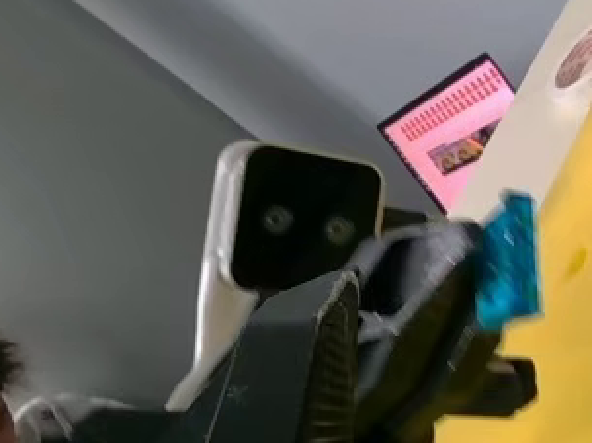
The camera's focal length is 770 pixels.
The camera is separated from the blue fuse at pixel 507,260 by 11.6 cm.
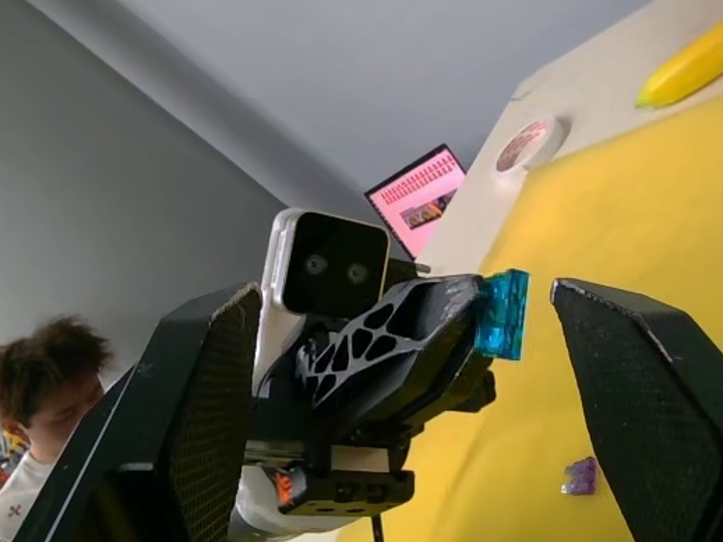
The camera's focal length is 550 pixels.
The camera is separated from pixel 334,394 by 15.5 cm.
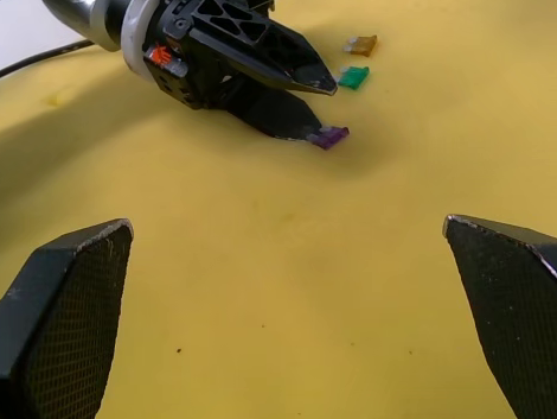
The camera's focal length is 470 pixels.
The camera is separated from pixel 89,308 by 7.4 cm.
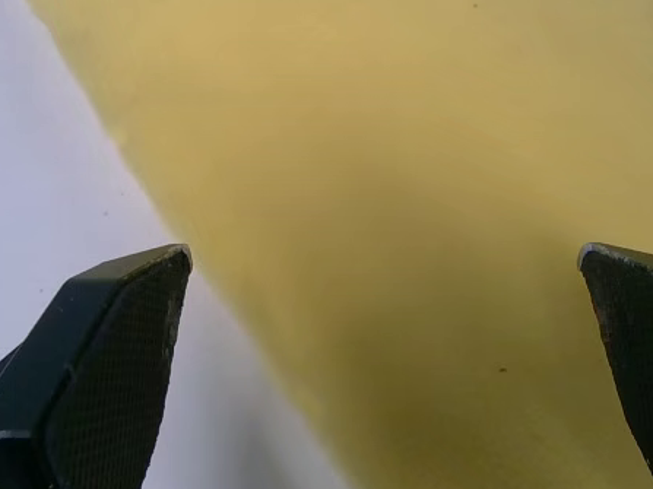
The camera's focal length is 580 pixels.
The camera is separated from pixel 292,459 by 11.2 cm.
